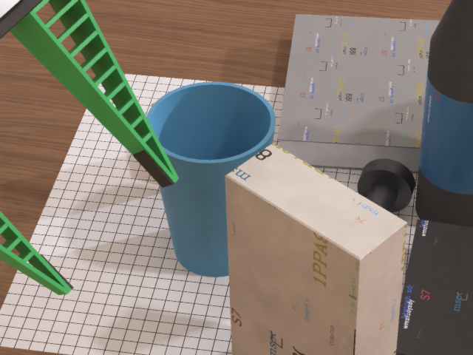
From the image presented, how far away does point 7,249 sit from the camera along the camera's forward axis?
0.49 metres

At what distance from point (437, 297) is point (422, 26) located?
0.987 ft

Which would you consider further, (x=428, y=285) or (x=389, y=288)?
(x=428, y=285)

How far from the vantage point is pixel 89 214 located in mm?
896

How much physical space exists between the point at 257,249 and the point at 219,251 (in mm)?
131

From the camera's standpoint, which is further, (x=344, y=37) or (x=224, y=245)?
(x=344, y=37)

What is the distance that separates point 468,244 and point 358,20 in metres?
0.27

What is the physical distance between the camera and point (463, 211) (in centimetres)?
85.3

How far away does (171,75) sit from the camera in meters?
1.02

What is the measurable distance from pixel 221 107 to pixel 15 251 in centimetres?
17.4

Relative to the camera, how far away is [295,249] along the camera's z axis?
0.67 m

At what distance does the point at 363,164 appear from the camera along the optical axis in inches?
36.31

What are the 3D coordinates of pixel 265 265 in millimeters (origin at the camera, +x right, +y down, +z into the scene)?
(16, 48, 700)

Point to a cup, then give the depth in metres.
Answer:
(201,183), 0.780 metres

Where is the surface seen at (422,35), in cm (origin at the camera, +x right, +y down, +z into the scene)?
(14.6, -11.2, 100.7)

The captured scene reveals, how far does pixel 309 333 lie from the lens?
0.70 m

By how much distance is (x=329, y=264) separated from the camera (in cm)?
65.5

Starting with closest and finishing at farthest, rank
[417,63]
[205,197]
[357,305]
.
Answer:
[357,305], [205,197], [417,63]
